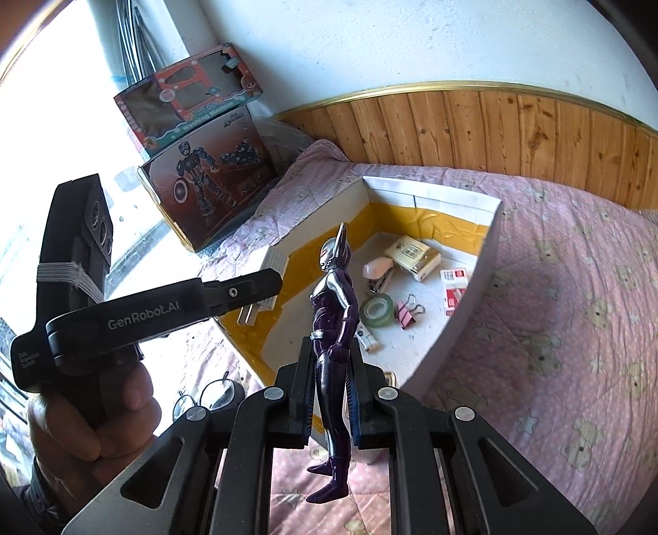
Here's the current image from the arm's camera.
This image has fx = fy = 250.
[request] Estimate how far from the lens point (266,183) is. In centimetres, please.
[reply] 88.0 centimetres
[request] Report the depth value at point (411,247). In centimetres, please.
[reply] 36.8 centimetres
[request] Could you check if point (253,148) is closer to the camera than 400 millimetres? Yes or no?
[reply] no
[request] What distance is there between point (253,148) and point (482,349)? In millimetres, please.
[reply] 899 millimetres
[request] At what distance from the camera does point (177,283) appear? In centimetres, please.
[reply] 9.3 centimetres
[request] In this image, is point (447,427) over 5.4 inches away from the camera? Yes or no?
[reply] no
